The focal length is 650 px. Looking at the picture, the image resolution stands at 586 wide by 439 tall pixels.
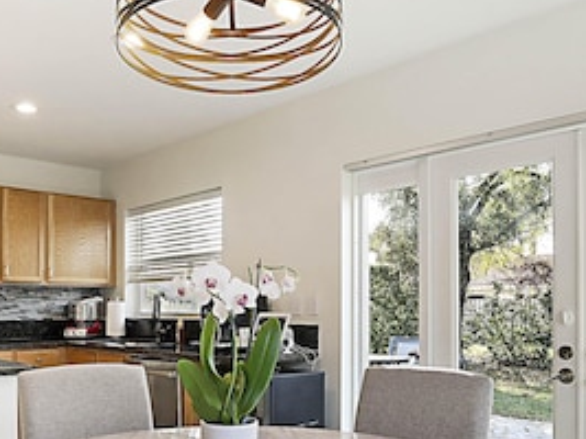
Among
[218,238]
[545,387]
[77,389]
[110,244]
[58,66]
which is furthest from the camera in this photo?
[110,244]

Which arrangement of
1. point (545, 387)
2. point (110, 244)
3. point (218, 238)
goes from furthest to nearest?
point (110, 244)
point (218, 238)
point (545, 387)

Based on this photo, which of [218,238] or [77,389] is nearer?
[77,389]

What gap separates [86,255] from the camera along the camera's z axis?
18.0 ft

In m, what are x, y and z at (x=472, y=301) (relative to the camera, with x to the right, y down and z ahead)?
(0.85, 0.41, 3.17)

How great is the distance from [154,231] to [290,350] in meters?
2.17

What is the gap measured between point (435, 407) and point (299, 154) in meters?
2.19

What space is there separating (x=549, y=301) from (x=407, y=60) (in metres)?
1.39

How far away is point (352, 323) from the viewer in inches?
144

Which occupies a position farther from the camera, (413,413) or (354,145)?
(354,145)

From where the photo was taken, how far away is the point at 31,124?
452cm

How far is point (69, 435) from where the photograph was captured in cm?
207

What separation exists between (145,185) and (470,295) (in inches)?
121

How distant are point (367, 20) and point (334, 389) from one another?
1.91 m

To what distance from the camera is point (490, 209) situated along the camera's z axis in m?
3.17

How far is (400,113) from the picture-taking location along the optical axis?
3.49m

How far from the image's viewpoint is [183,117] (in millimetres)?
4433

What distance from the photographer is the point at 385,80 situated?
359cm

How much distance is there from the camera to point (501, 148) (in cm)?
316

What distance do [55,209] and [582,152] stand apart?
13.1ft

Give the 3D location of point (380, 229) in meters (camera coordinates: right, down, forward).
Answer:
(0.47, 0.07, 3.66)

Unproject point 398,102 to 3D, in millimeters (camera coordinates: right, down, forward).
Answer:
(527, -577, 3512)

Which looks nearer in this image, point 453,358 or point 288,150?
point 453,358
